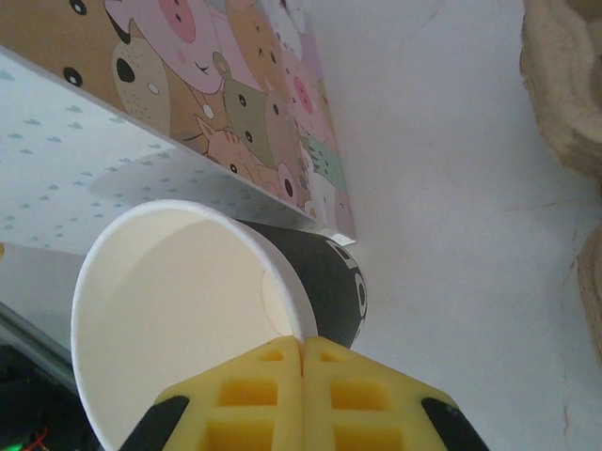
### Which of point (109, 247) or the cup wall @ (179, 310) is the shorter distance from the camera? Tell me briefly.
Looks like point (109, 247).

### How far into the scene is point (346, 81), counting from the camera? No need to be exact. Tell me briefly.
0.28 m from the camera.

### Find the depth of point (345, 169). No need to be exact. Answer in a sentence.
The camera is 0.27 m from point (345, 169).

